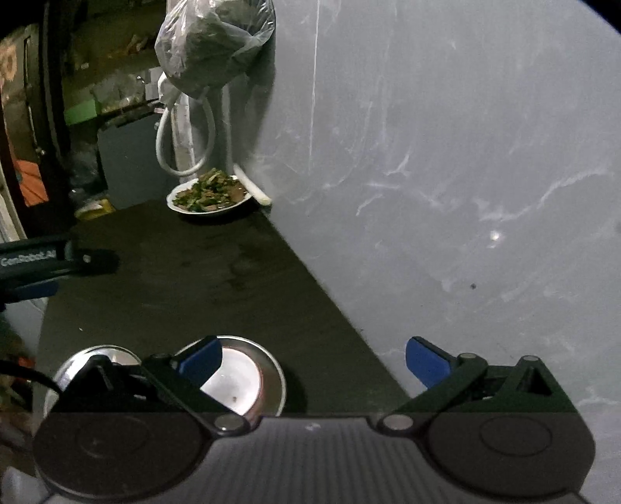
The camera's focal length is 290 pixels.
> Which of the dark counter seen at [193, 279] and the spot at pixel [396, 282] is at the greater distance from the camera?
dark counter seen at [193, 279]
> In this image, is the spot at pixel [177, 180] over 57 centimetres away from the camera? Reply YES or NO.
YES
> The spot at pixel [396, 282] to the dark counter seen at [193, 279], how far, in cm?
32
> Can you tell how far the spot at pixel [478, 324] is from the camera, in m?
0.21
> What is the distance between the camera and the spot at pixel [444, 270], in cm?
23
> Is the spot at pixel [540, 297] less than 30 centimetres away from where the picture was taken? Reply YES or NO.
YES
